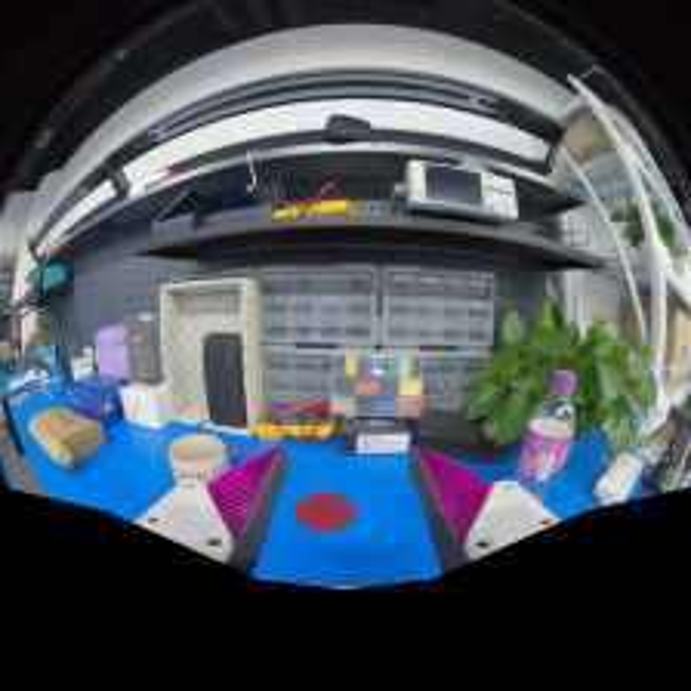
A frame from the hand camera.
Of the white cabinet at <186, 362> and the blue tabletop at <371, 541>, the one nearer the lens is the blue tabletop.
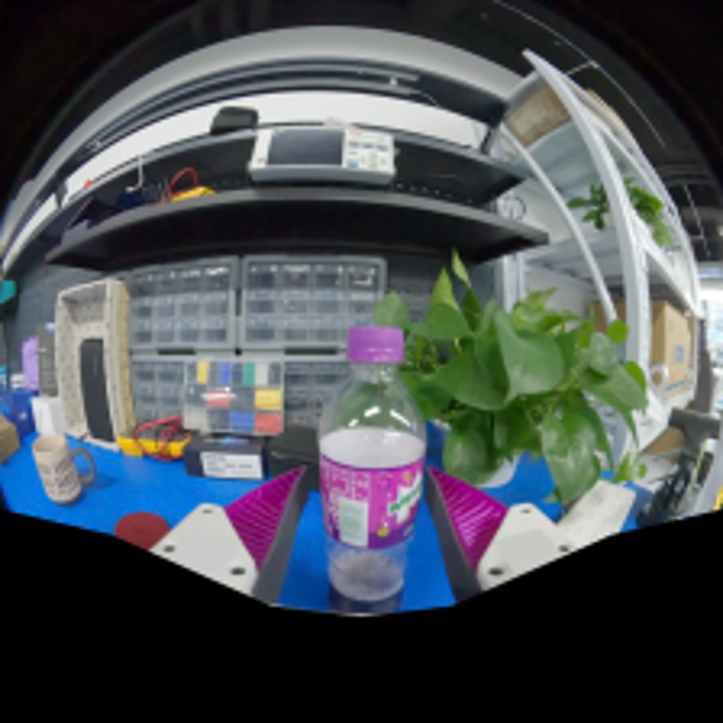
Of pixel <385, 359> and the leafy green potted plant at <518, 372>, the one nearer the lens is pixel <385, 359>.
